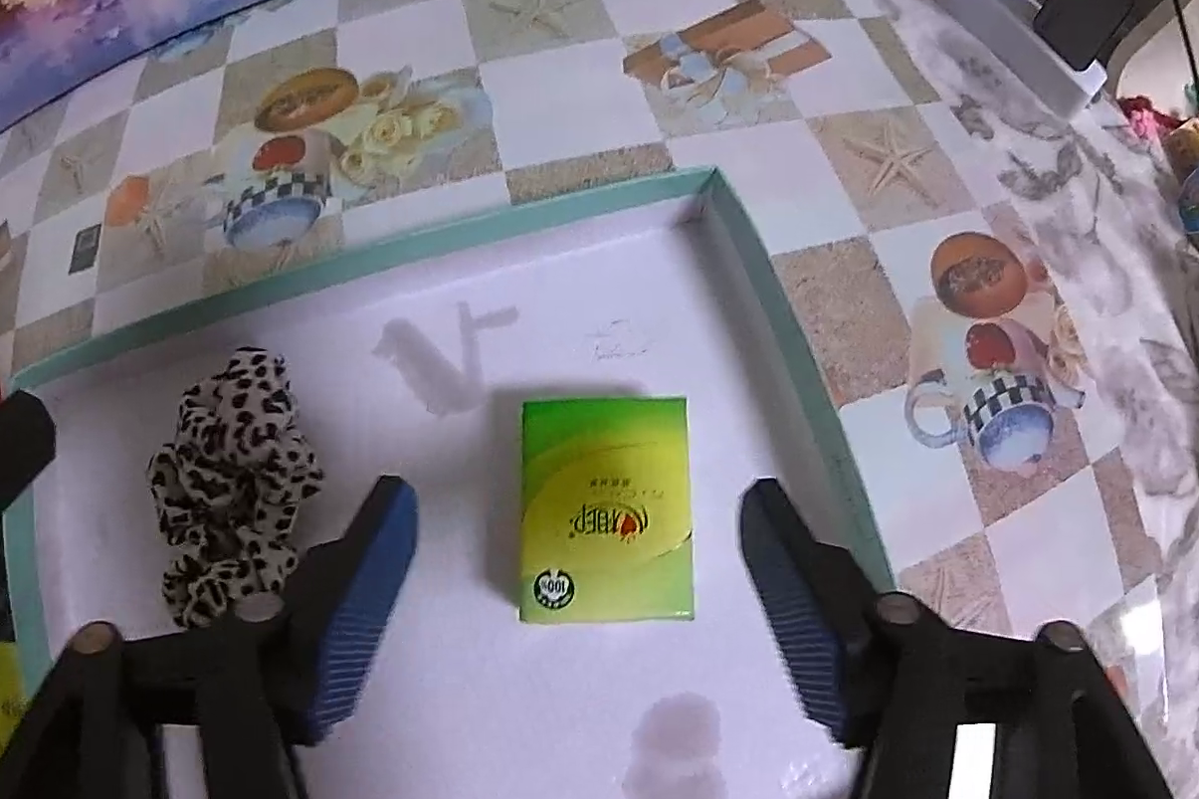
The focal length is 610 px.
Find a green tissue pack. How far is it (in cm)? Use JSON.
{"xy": [608, 509], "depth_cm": 16.0}
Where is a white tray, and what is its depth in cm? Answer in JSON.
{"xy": [502, 761], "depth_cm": 15.2}
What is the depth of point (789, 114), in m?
0.249
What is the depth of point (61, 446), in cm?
19.0
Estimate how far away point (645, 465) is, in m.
0.165
